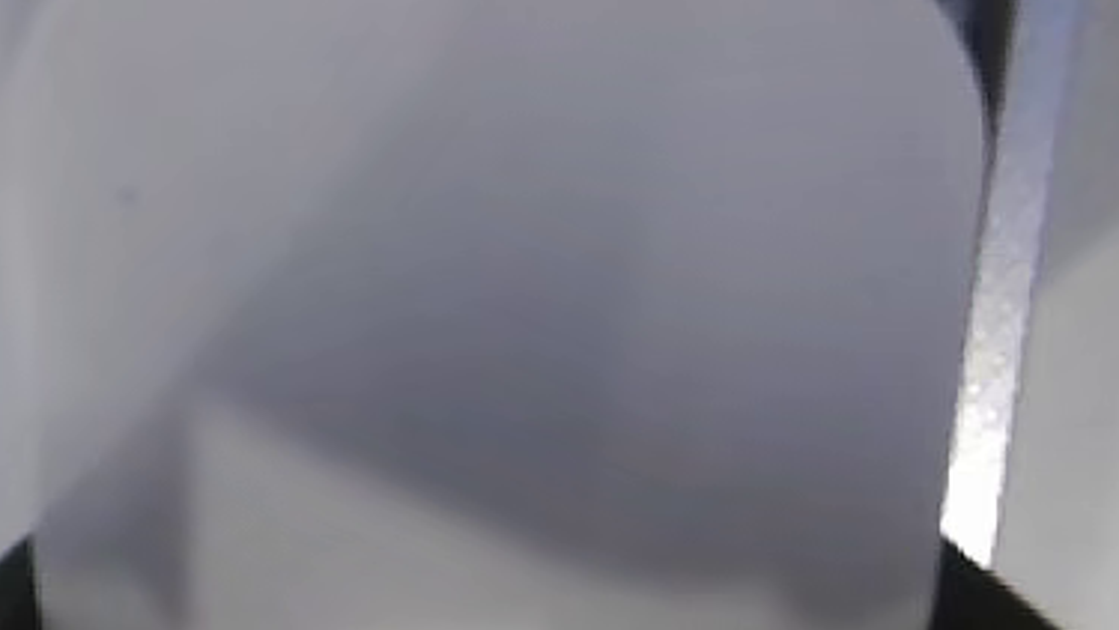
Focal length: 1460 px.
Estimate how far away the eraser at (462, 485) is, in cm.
9.4
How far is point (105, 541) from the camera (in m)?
0.097
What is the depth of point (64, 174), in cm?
9.0
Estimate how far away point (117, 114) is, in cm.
8.9
